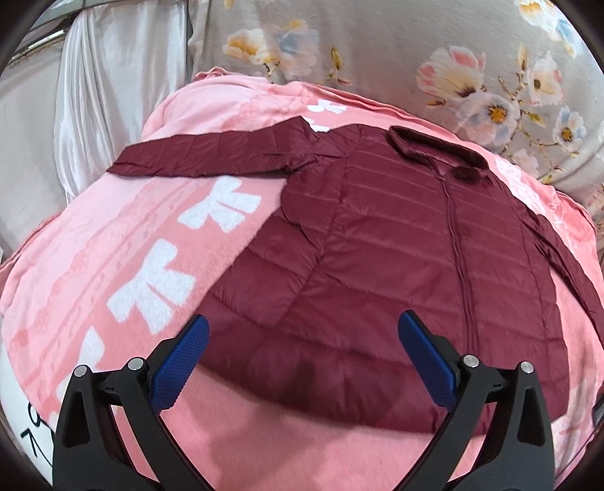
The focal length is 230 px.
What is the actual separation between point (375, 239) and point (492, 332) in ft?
0.566

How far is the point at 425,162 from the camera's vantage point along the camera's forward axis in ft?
1.285

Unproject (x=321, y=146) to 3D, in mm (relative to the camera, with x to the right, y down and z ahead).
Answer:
(34, -172, 383)

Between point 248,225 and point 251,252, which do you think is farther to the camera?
point 248,225

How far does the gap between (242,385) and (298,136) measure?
1.277 feet

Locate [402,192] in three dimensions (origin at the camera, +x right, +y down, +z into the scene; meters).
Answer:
(0.155, -0.079, 0.326)

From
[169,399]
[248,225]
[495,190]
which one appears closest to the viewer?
[169,399]

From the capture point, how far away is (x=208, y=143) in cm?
40.4

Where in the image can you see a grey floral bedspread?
(472,68)

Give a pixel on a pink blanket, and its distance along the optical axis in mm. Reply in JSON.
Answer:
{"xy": [125, 246], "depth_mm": 243}

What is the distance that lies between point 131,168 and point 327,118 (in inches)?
17.99

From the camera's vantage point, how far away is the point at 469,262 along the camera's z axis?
0.773 ft

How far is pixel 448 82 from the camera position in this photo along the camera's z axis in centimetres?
38.7

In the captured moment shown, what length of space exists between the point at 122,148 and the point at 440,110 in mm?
842

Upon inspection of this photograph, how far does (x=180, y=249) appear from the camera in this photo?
24.9cm

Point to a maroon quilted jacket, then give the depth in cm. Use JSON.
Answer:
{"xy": [396, 257], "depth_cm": 23.5}

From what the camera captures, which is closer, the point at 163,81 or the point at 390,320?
the point at 390,320

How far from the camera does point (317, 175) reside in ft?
1.106

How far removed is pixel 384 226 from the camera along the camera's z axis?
0.890 feet

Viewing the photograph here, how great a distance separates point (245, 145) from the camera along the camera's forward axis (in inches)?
15.50
